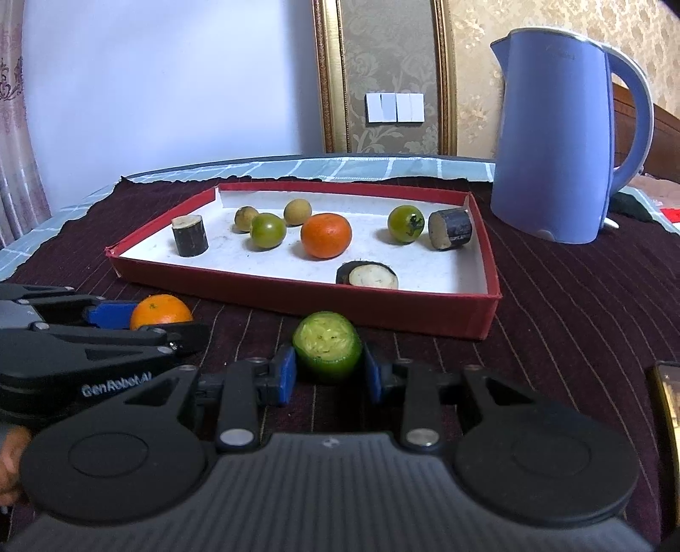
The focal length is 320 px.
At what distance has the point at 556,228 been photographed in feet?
0.886

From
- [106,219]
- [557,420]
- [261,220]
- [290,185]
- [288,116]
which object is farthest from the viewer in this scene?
[288,116]

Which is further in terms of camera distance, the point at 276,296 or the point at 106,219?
the point at 106,219

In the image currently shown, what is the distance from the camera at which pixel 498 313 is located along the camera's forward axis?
192 mm

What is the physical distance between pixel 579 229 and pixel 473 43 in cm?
87.1

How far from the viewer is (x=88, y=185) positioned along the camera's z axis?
38.56 inches

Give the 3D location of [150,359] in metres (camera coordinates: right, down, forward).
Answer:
(-0.073, 0.037, 0.110)

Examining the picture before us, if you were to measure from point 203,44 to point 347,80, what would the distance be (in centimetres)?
50.0

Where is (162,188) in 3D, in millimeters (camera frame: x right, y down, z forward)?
(-344, -167, 569)

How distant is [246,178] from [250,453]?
1.705 feet

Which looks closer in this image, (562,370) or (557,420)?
(557,420)

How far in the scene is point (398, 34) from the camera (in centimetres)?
71.8

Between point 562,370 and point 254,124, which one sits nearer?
point 562,370

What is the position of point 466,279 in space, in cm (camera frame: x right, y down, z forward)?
(10.3, 0.8, 22.7)

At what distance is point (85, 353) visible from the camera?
0.087 metres

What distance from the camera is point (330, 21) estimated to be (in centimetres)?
68.0

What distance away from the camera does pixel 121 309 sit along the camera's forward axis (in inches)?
6.80

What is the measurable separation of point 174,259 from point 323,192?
0.591 ft

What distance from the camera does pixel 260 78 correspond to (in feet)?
2.789

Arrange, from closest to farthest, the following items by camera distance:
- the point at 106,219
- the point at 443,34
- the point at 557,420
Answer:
the point at 557,420 < the point at 106,219 < the point at 443,34

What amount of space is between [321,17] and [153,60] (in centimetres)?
59.5

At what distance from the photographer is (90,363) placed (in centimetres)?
8.5

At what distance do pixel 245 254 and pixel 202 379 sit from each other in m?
0.212
